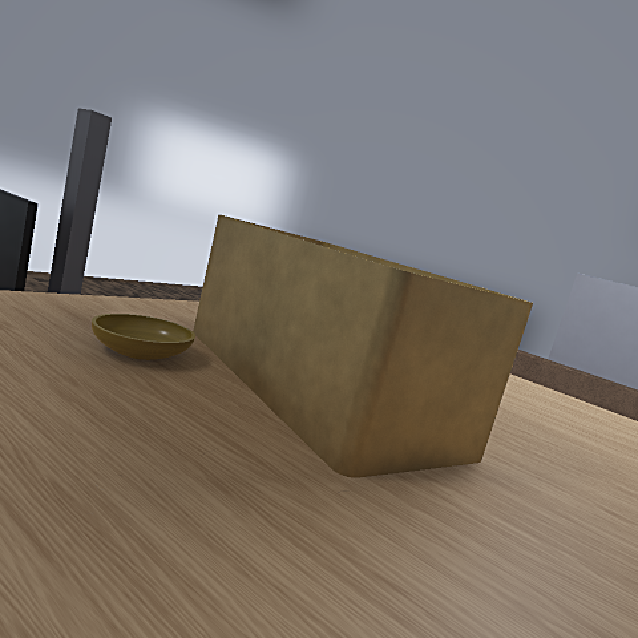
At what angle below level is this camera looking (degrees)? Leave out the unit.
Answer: 10
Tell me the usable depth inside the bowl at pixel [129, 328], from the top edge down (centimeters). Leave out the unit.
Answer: 2.8
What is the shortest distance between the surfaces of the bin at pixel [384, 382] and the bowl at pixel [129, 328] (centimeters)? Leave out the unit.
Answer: 3.8
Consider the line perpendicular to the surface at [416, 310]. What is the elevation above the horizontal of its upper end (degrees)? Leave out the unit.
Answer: 0
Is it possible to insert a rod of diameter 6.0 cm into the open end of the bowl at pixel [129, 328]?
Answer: Yes
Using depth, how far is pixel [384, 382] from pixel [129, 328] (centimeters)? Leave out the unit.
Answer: 34.8
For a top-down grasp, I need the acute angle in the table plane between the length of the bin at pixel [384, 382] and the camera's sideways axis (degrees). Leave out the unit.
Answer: 58
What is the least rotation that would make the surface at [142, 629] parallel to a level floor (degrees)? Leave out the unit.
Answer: 0
